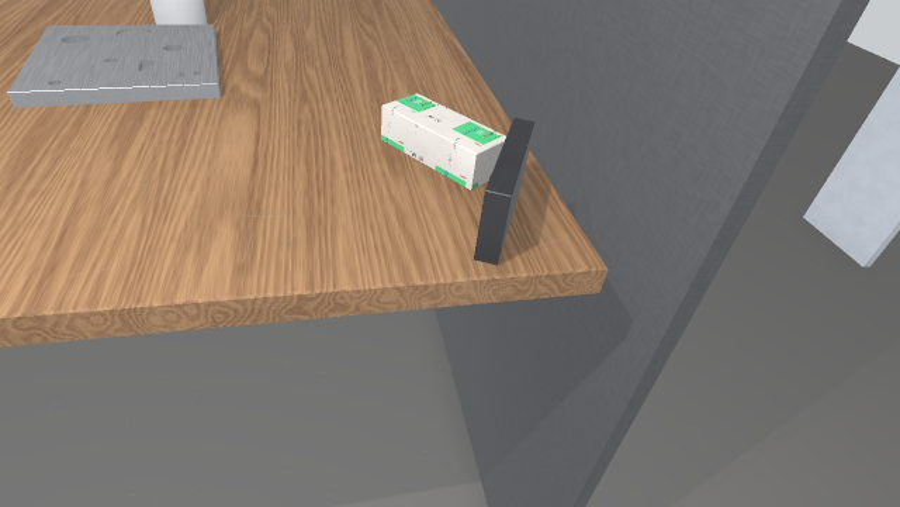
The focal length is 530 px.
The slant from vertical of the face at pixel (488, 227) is 0°.
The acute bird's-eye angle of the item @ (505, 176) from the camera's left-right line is 75°.
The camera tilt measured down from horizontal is 39°.
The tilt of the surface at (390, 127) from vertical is 0°.
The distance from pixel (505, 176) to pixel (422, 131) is 5.6 in.
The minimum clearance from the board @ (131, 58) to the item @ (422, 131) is 7.7 in.
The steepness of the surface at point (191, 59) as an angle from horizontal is 0°.
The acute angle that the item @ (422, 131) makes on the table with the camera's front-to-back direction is 52°.
